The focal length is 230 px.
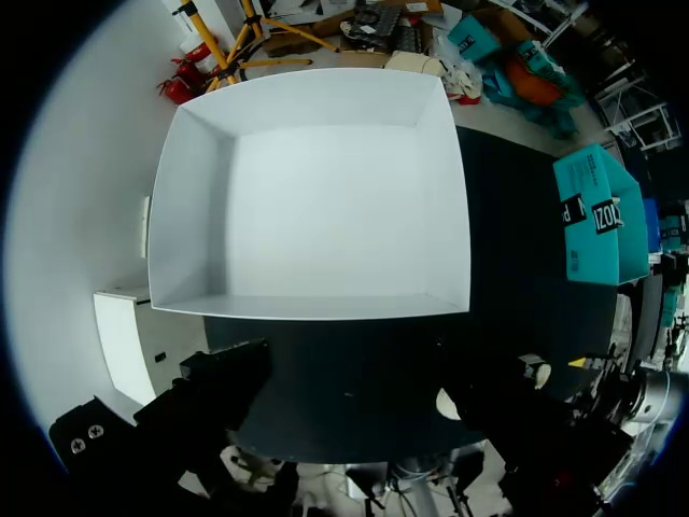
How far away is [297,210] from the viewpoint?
342 mm

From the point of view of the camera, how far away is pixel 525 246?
34.7 cm

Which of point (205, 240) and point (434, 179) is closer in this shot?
point (434, 179)

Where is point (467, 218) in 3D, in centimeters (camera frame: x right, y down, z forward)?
(11.7, -4.6, 20.3)

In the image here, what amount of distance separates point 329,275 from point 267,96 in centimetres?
28.9

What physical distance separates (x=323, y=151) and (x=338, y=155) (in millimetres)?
27

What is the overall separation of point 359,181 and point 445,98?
0.607ft

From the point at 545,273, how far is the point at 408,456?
487 mm

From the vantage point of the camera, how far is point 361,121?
12.94 inches

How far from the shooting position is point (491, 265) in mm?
346

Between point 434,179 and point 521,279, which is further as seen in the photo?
point 521,279

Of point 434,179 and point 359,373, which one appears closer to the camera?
point 434,179

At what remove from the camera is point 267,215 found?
342 millimetres

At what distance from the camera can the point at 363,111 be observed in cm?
30.1

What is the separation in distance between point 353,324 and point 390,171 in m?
0.25

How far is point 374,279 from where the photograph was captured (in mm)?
345

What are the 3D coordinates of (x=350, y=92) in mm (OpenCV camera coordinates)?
(0, -241, 251)

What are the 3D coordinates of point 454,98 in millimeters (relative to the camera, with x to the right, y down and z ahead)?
(644, -1025, 1018)

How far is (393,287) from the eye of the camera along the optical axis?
1.132ft

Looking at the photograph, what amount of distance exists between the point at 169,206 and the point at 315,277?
250 mm

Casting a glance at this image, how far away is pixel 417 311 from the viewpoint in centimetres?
22.8
